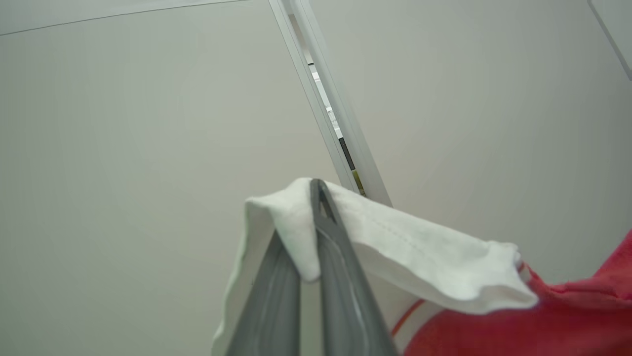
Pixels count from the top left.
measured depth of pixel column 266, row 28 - 18.6 in
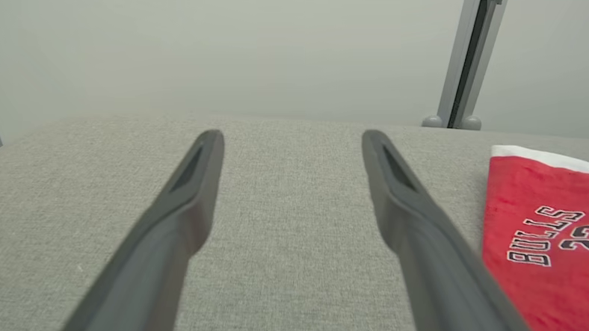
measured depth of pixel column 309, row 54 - 26.8 in
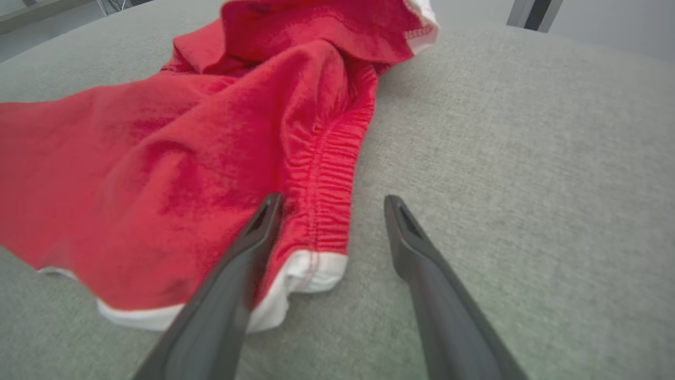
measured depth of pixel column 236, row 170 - 4.1 in
